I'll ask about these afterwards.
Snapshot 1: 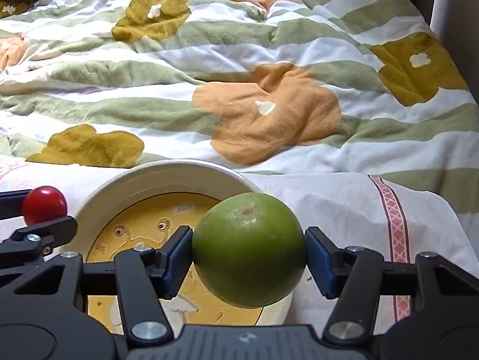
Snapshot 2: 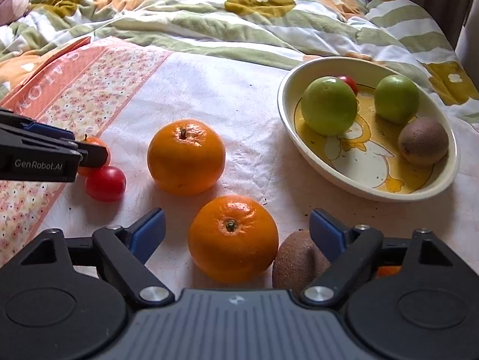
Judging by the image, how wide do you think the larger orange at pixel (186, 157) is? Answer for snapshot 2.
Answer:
Somewhere near 6.0 centimeters.
